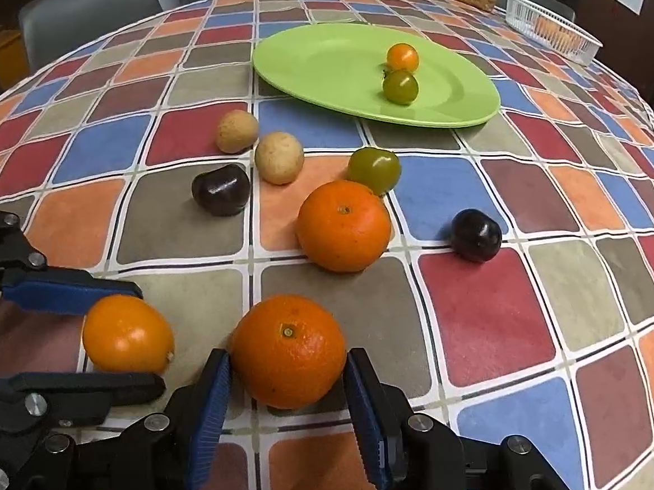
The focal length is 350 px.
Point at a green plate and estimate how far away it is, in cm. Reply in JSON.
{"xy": [327, 64], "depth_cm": 27.9}
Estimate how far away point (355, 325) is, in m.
0.143
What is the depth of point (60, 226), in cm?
17.6
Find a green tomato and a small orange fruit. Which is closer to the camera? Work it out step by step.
Green tomato: at (374, 167), depth ≈ 16.9 cm
Small orange fruit: at (125, 334), depth ≈ 10.9 cm
Comparison: 10.9 < 16.9
Answer: small orange fruit
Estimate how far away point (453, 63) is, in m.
0.277
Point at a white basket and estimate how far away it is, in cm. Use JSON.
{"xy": [536, 21], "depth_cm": 45.6}
